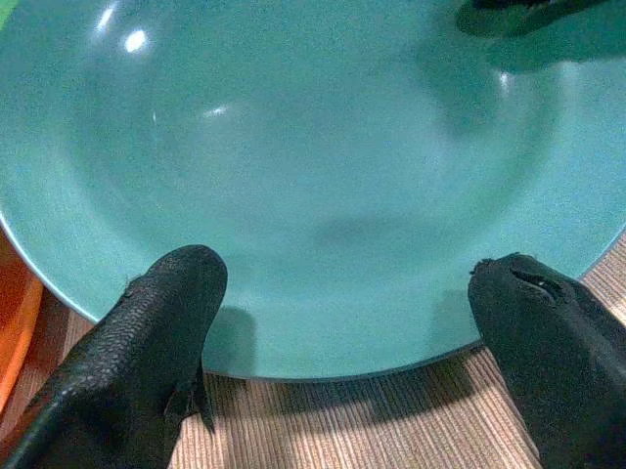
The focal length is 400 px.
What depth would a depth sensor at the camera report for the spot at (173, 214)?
0.139 m
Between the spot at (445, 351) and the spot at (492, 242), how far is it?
0.035 m
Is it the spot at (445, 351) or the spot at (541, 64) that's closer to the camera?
The spot at (445, 351)
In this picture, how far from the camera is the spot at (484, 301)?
0.093 m
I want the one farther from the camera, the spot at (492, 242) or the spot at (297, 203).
The spot at (297, 203)
